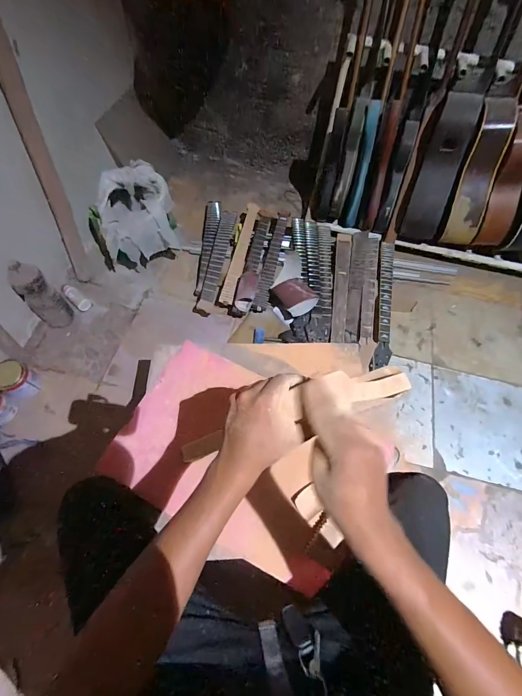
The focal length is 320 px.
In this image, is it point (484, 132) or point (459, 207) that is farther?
point (459, 207)

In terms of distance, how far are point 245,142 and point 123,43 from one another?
0.611 meters

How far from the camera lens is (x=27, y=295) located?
1.069 meters

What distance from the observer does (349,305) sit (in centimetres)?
126.5

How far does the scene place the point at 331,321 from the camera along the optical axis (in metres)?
1.229

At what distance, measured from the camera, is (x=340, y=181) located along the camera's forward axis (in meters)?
1.280

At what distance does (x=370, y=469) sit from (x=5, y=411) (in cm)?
115.3

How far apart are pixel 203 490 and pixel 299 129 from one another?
5.596ft

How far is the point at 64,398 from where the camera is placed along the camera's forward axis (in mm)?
1105

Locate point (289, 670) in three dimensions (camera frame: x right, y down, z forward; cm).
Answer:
(3.6, 40.7, 40.4)

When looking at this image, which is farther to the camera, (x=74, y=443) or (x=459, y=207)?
(x=459, y=207)

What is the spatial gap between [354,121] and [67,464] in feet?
5.058

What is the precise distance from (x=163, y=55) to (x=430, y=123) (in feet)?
3.695

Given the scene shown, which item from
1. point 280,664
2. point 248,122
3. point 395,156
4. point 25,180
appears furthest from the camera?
point 248,122

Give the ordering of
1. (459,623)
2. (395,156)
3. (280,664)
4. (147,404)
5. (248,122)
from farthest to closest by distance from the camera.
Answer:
(248,122)
(395,156)
(147,404)
(280,664)
(459,623)

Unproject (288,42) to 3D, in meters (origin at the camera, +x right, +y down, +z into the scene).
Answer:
(0.115, -1.282, 1.344)

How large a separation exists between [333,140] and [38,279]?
46.80 inches

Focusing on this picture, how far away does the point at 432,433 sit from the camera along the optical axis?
112.2cm

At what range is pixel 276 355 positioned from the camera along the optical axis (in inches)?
30.70

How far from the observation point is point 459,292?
1442mm

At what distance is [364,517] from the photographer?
310 millimetres

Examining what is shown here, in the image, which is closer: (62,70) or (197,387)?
(197,387)

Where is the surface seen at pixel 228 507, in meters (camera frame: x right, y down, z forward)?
(-0.035, 0.172, 0.345)
